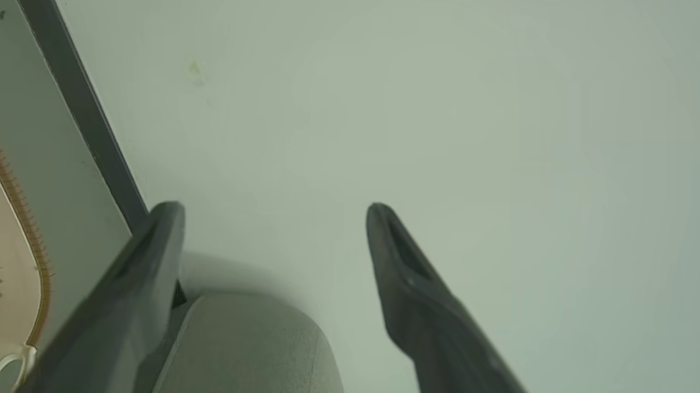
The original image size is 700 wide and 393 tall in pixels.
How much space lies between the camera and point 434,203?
670mm

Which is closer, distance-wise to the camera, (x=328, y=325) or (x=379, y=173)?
(x=379, y=173)

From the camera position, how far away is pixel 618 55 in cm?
54.3

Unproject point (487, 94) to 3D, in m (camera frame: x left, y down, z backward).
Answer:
(-0.161, -0.120, -0.574)

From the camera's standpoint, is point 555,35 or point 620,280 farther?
point 620,280

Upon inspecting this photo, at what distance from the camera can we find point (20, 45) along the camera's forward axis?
0.52 metres

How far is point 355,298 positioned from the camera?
0.80 metres

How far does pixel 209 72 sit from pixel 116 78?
0.439 feet

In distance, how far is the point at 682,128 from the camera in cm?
59.0

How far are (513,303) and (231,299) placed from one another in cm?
46.2

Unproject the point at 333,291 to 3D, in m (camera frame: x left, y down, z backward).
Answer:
(0.027, 0.163, -0.790)

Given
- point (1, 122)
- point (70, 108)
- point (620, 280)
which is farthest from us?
point (620, 280)

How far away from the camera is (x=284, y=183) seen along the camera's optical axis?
26.09 inches

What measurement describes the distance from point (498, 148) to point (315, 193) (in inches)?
9.71

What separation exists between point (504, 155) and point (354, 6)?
0.885ft

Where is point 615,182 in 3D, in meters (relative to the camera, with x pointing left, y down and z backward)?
(-0.335, -0.017, -0.638)

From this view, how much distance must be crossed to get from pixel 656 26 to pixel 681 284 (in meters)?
0.40

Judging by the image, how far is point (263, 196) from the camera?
0.68 m

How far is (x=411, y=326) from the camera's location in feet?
0.29

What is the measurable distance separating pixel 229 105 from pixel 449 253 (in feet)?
1.29

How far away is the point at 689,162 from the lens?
61.5 centimetres

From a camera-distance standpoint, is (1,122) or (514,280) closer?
(1,122)

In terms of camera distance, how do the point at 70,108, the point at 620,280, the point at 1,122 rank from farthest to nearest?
1. the point at 620,280
2. the point at 70,108
3. the point at 1,122
